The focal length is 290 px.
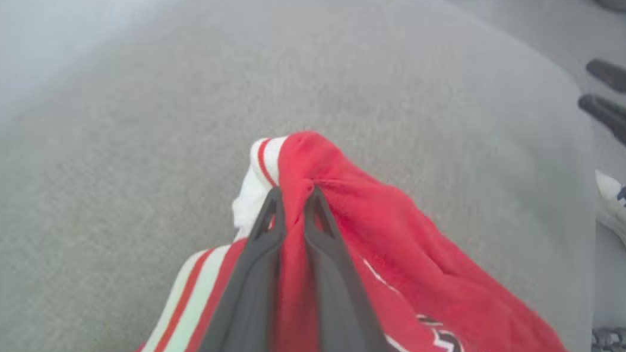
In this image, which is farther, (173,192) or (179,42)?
(179,42)

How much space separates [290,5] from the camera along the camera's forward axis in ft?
0.94

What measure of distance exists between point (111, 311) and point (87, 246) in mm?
43

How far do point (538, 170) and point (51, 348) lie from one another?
0.38 metres

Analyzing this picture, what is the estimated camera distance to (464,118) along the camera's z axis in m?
0.26

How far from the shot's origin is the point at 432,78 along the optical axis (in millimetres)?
275

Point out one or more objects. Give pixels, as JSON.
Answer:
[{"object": "garment", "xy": [417, 248]}]

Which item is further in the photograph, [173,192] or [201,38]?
[201,38]

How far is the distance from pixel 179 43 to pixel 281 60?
0.295 feet

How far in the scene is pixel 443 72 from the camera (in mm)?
281

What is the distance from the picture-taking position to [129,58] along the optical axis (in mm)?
236

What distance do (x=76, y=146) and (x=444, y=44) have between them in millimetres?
342

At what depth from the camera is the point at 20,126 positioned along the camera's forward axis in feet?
0.66

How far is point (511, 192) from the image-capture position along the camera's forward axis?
24.2 centimetres

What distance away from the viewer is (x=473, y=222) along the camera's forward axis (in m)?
0.22

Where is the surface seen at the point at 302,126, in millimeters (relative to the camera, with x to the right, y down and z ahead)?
(-8, -39, 225)

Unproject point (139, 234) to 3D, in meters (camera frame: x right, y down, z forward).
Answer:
(-0.107, 0.036, 0.175)
